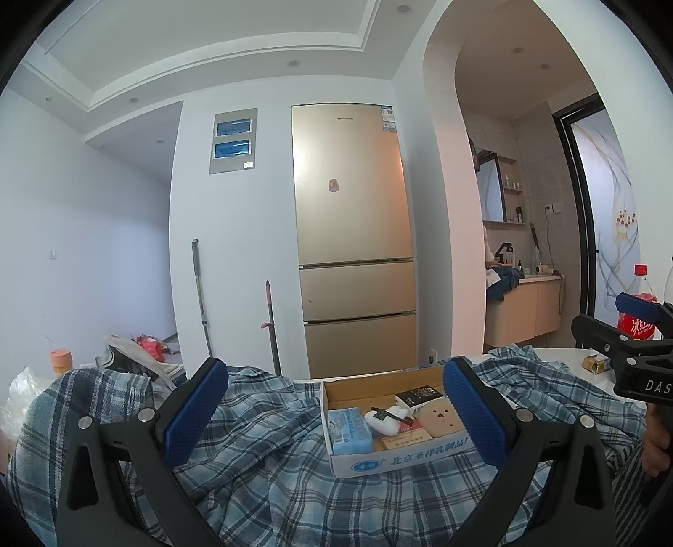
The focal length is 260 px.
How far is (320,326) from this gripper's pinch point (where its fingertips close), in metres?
1.02

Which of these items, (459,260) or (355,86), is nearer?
(459,260)

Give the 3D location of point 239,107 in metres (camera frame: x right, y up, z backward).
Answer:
(-0.712, 1.297, -1.485)

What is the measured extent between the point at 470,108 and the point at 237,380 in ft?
8.31

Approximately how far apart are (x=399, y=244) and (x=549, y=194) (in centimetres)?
161.1

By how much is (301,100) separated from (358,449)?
2.02 m

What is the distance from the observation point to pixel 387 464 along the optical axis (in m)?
0.22

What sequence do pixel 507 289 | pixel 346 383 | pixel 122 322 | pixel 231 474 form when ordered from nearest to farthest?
pixel 231 474 → pixel 346 383 → pixel 507 289 → pixel 122 322

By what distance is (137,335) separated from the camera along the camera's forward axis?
2409mm

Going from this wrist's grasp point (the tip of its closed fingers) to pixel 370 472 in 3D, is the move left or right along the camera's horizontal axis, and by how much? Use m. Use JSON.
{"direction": "right", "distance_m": 0.037}

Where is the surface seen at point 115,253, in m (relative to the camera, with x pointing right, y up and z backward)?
(-2.470, 0.336, -2.087)

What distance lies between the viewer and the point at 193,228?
152.1 cm

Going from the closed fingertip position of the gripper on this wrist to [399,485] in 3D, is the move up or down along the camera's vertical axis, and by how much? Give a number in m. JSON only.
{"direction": "down", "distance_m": 0.173}

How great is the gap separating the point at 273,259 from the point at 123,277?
2162mm

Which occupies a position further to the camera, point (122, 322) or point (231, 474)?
point (122, 322)

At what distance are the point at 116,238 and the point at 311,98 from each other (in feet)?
8.26

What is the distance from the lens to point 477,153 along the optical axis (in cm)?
170.1

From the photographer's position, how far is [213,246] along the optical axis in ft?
5.07

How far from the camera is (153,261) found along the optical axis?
281.9cm

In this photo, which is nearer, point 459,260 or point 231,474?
point 231,474

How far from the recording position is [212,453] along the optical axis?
0.778ft

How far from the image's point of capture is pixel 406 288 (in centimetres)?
116.3

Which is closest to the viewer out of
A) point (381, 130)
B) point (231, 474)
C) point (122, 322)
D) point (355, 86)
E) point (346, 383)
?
point (231, 474)

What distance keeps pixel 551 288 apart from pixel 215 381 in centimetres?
199.0

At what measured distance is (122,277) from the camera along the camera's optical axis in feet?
7.27

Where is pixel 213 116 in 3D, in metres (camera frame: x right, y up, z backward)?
(-0.914, 1.242, -1.465)

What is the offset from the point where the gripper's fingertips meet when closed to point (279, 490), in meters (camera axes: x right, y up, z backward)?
(-0.056, -0.172, -0.062)
